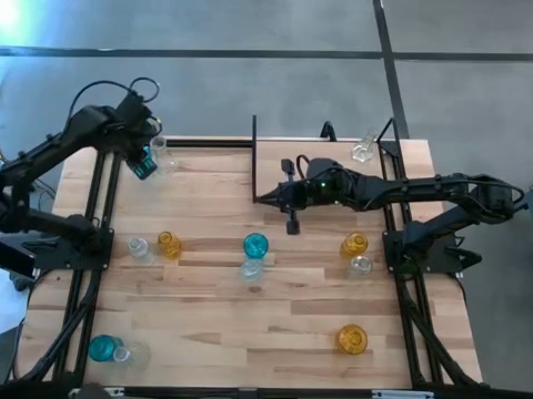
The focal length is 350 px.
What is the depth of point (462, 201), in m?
0.68
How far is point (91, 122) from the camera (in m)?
0.73
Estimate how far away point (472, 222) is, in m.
0.75
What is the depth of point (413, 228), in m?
0.90
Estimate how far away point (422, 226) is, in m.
0.88
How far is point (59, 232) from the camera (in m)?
0.84
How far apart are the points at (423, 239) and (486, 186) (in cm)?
22.6
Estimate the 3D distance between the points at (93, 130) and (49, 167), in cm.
11.4
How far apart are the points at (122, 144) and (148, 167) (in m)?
0.09
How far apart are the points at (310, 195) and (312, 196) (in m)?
0.006
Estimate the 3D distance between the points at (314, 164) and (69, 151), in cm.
50.7
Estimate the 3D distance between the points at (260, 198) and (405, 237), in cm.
39.4
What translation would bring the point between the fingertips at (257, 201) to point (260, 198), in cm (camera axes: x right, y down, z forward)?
0.8, -0.6, -1.1
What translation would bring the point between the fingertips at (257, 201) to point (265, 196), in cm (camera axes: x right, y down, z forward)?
2.1, -1.1, -1.9
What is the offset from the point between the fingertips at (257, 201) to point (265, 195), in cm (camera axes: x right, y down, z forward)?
2.1, -1.4, -1.8
